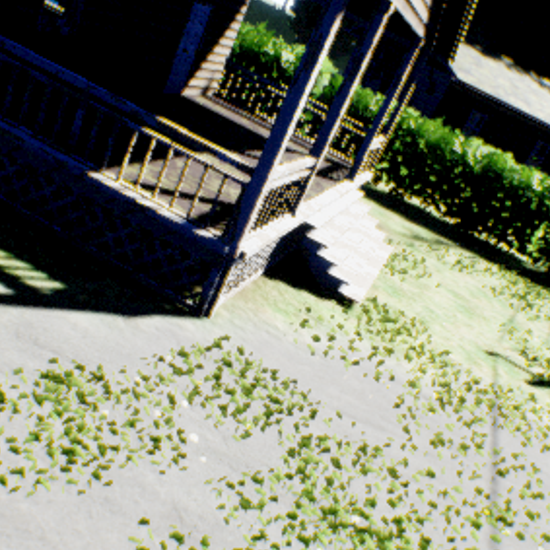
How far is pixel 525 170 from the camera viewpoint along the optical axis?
1935cm

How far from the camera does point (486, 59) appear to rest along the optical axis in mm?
33687

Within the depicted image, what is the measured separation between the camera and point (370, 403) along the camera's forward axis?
7.92 metres

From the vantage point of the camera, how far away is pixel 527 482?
25.3ft

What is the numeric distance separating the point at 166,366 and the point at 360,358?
3.19 meters

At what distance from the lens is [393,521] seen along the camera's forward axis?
6011 mm

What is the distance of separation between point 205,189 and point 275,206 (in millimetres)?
1428

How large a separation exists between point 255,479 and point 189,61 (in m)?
12.3

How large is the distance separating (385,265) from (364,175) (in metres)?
3.51

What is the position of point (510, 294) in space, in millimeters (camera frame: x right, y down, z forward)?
(5991, 507, 15657)

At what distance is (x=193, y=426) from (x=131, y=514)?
4.40 ft

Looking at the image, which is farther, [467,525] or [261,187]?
[261,187]

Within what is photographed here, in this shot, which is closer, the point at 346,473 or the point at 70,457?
the point at 70,457

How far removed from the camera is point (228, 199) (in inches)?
382

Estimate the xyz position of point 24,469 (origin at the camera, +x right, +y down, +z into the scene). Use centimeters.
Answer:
(-190, 148, 474)

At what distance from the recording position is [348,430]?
23.5 ft

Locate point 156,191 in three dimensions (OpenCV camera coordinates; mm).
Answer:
(-1482, -1045, 7887)

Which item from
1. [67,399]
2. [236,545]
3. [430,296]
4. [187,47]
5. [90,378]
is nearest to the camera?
[236,545]

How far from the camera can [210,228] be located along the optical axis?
7853 millimetres

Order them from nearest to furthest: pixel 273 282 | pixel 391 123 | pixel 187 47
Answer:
pixel 273 282 → pixel 187 47 → pixel 391 123

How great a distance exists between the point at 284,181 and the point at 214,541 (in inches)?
193

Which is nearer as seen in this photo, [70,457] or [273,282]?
[70,457]

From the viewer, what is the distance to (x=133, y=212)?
8070 millimetres
